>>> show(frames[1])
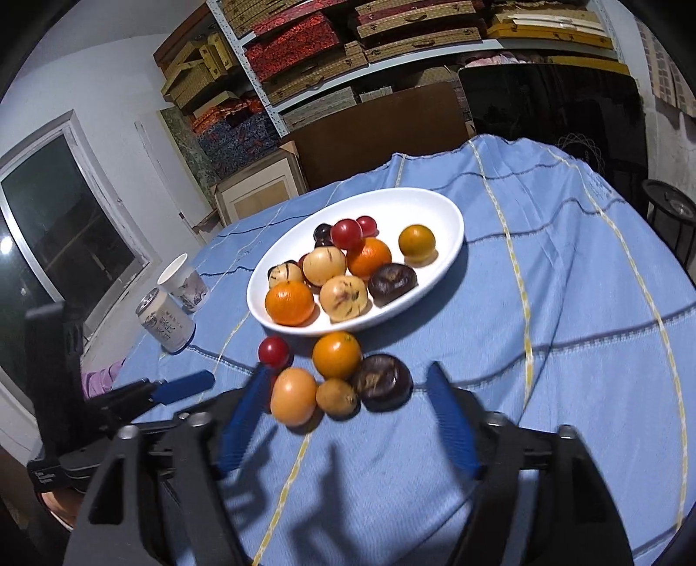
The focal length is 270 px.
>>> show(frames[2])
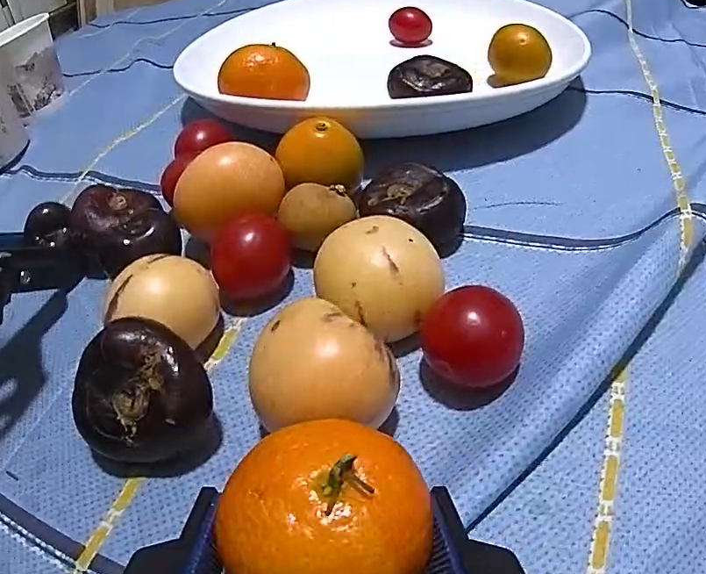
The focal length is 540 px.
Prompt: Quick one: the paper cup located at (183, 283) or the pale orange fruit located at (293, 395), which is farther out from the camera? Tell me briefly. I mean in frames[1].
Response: The paper cup, I'd say.

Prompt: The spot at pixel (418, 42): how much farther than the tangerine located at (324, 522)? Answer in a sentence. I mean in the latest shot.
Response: It's 10.3 inches farther away.

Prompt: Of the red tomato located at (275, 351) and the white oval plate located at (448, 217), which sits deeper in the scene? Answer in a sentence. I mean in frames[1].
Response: The white oval plate, it's more distant.

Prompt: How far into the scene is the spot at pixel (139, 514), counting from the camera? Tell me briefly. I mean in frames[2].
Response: About 5.5 inches from the camera.

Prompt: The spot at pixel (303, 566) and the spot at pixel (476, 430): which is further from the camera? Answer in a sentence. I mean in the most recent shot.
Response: The spot at pixel (476, 430) is more distant.

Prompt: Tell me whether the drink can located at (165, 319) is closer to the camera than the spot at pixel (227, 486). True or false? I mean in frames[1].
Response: false

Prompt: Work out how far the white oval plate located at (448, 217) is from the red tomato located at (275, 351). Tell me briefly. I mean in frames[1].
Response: Close to 8.9 inches.

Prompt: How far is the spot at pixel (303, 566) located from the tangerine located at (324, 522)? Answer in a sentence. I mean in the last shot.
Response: They're about 0.4 inches apart.

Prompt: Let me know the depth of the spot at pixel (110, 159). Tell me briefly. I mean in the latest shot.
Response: Looks like 11.8 inches.

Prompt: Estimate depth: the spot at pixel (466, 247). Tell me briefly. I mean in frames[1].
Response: 10.3 inches or so.

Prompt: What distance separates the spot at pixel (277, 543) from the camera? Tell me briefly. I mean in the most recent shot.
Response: Approximately 3.6 inches.

